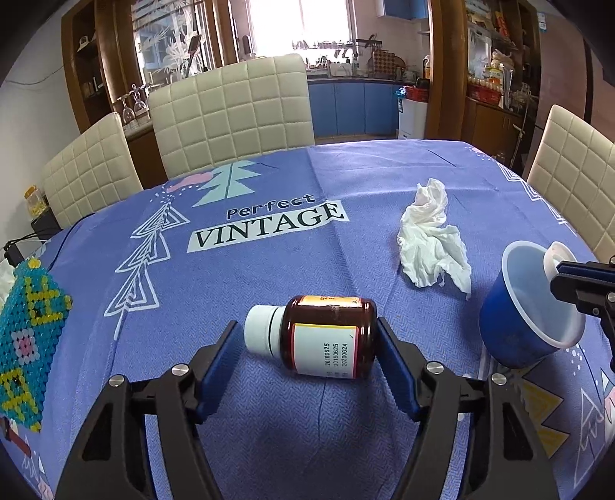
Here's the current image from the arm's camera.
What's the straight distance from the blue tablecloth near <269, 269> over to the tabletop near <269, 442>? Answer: ~13.0 cm
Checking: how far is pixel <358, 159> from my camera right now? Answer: ~32.3 cm
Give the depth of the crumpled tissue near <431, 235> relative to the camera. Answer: ~18.5 cm
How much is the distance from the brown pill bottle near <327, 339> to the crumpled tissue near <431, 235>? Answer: ~14.1 cm
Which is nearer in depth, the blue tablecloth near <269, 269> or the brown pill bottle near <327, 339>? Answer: the brown pill bottle
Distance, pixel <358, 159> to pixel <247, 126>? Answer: ~31.3 cm
